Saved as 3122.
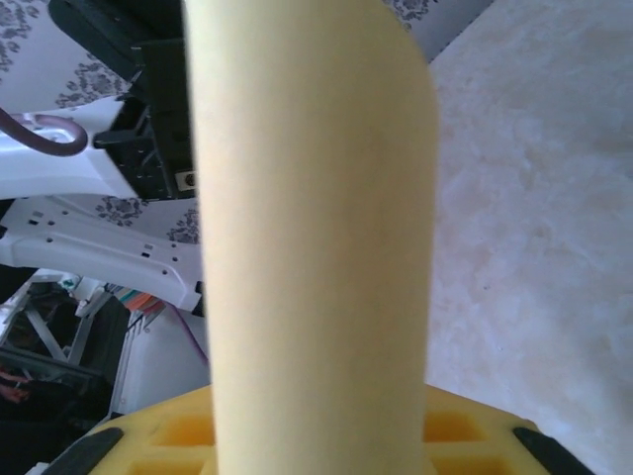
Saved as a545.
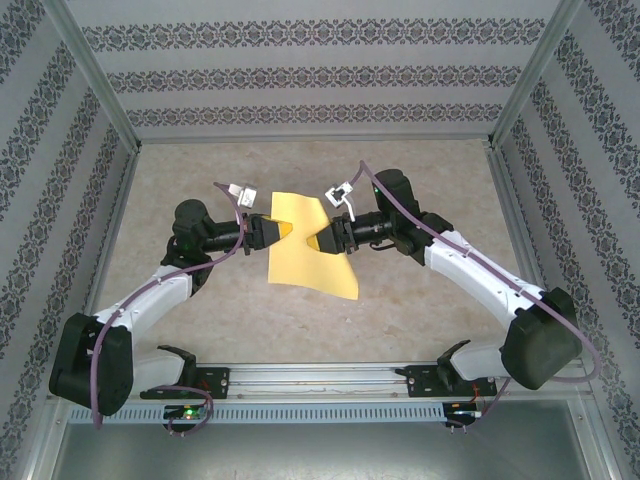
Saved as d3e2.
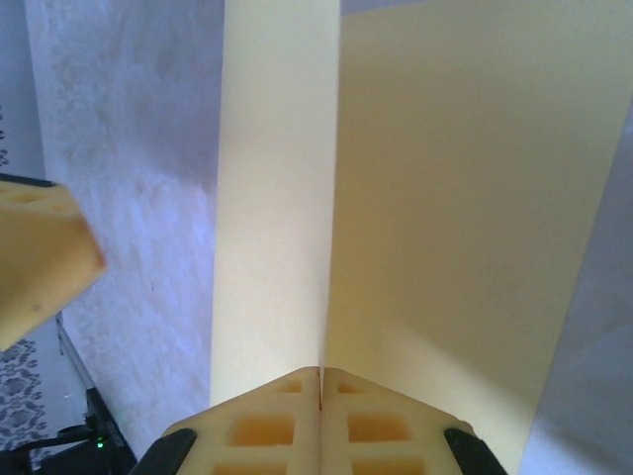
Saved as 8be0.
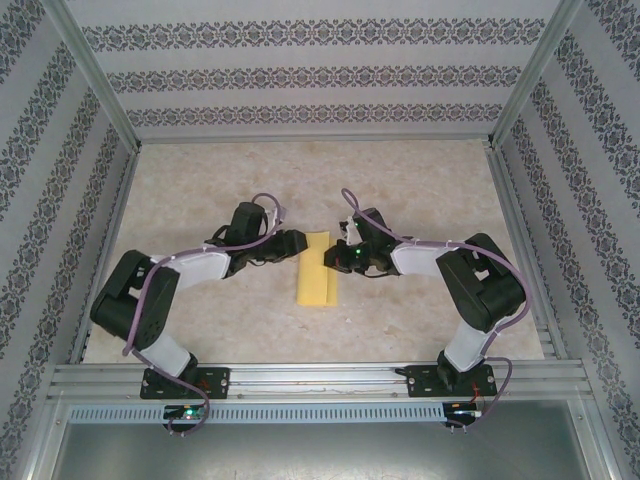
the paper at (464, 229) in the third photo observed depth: 9cm
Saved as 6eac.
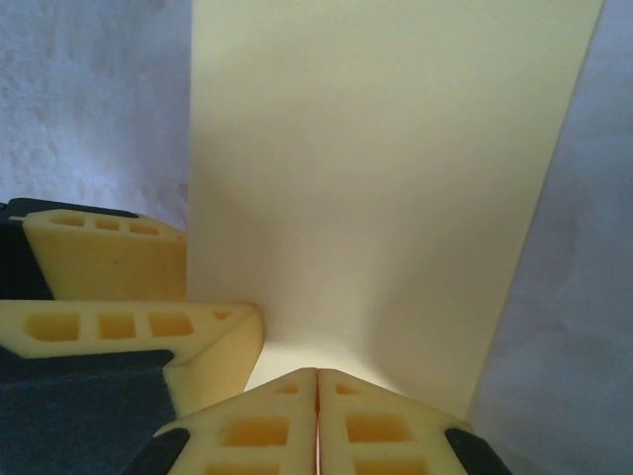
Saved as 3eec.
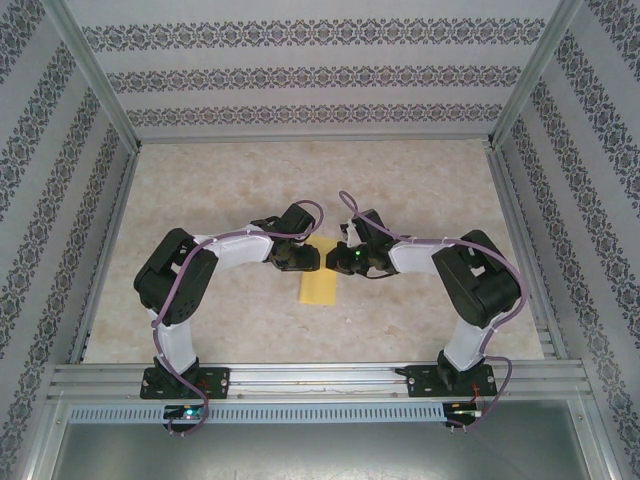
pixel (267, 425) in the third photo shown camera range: 7cm
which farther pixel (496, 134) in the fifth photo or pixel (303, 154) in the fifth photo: pixel (303, 154) in the fifth photo
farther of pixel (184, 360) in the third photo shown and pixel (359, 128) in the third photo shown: pixel (184, 360) in the third photo shown
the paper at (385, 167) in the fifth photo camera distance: 9cm
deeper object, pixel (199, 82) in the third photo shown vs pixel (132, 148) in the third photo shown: pixel (132, 148) in the third photo shown
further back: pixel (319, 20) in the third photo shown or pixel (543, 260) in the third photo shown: pixel (319, 20) in the third photo shown
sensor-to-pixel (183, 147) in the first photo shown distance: 16cm
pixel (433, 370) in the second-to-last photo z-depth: 9cm
